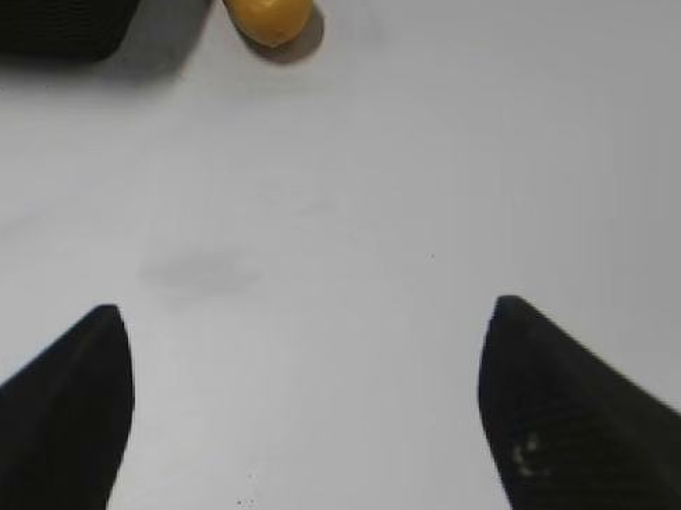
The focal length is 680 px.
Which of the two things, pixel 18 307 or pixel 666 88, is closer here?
pixel 18 307

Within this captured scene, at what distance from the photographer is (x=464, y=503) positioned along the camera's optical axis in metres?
0.317

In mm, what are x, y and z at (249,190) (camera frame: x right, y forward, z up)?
(-56, 420, 40)

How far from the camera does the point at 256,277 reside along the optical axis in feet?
1.265

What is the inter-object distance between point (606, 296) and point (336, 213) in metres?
0.155

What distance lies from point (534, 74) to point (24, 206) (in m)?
0.343

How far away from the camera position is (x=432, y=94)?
458 millimetres

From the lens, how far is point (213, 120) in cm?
45.4

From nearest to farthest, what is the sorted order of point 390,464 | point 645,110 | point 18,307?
point 390,464 → point 18,307 → point 645,110

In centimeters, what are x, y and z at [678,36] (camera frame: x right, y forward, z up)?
(23.3, 47.5, 15.1)

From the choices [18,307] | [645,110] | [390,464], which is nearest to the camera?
[390,464]

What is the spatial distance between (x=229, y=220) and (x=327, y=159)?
0.075 m

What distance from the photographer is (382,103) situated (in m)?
0.455

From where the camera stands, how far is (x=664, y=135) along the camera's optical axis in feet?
1.406

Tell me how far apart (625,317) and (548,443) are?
11.43 inches

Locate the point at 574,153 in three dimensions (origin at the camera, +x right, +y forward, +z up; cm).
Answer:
(14.4, 42.4, 6.2)

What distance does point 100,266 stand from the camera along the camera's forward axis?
0.394 metres

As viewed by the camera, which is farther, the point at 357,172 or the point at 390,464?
the point at 357,172

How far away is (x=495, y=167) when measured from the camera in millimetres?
422

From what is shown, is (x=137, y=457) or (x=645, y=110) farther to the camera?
(x=645, y=110)

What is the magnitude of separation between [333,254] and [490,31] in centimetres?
21.8

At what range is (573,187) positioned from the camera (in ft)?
1.347

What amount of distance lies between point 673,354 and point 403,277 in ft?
0.455
